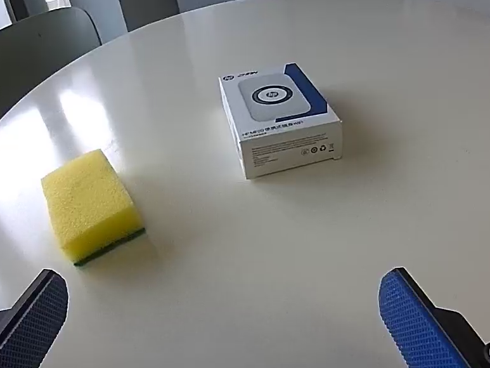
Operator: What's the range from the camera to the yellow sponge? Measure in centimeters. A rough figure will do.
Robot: 24 cm
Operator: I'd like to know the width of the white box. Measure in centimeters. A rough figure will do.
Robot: 8 cm
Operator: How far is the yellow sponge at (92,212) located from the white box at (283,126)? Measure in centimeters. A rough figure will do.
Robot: 14 cm
